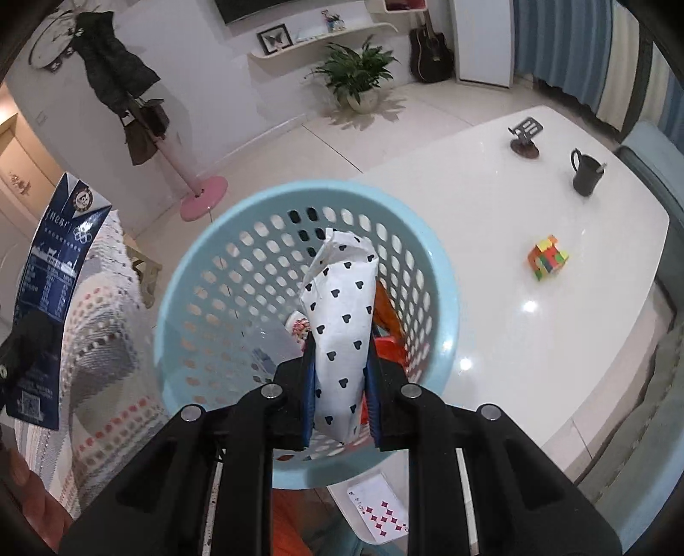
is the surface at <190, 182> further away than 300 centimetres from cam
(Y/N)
N
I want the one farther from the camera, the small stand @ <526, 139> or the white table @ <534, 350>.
small stand
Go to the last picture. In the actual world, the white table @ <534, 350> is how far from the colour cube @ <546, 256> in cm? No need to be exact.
17
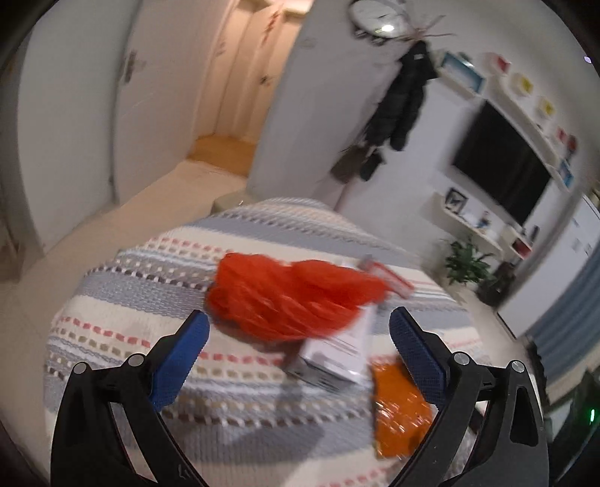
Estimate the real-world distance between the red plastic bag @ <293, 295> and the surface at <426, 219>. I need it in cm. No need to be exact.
187
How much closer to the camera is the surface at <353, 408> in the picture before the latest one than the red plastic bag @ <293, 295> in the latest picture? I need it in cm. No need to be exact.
7
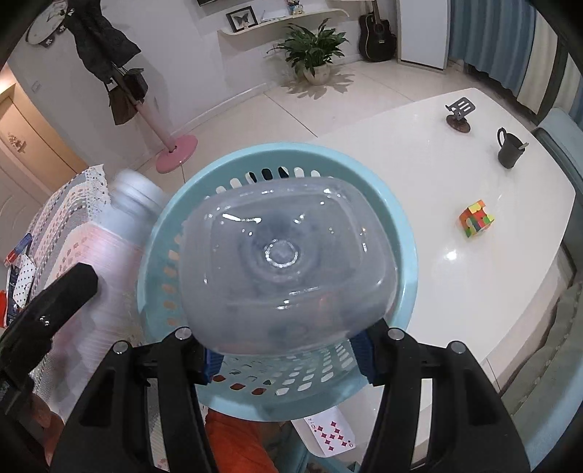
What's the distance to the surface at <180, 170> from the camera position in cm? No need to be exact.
132
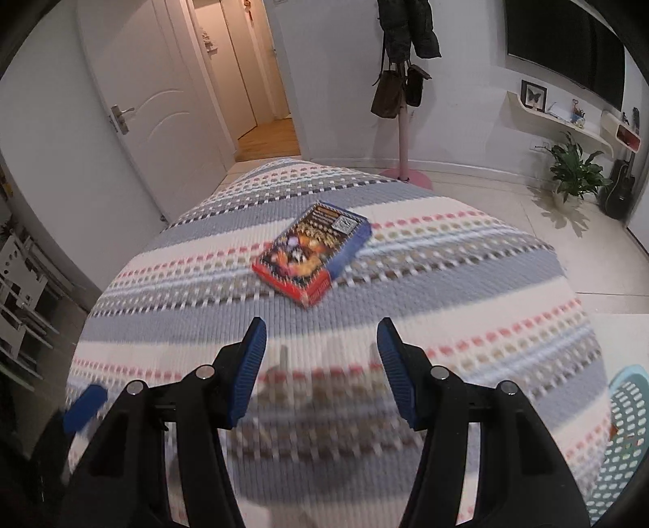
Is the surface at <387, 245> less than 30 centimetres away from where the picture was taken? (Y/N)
Y
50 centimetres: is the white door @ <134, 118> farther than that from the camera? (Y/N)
Y
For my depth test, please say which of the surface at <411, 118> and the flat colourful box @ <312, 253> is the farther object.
surface at <411, 118>
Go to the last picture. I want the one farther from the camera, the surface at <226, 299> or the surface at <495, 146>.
surface at <495, 146>
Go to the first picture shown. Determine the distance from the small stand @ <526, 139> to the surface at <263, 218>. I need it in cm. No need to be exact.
70
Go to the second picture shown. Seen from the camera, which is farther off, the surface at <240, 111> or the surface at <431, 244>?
surface at <240, 111>
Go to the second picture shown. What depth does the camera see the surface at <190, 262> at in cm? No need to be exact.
24
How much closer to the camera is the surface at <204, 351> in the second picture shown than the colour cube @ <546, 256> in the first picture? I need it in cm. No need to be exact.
18
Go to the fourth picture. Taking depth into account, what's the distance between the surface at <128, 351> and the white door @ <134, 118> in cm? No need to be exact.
156
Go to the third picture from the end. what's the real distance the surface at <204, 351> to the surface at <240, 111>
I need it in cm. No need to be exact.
338
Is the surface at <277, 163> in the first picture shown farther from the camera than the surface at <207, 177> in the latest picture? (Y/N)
N
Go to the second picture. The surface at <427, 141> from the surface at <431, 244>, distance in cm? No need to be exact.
90
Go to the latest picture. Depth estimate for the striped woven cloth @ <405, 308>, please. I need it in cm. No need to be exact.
18
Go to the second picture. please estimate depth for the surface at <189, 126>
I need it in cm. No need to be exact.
183
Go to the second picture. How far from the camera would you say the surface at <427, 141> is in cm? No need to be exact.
134
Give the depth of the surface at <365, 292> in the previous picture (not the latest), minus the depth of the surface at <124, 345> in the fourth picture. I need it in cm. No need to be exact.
-11
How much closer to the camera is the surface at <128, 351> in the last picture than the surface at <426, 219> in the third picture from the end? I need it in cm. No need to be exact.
151
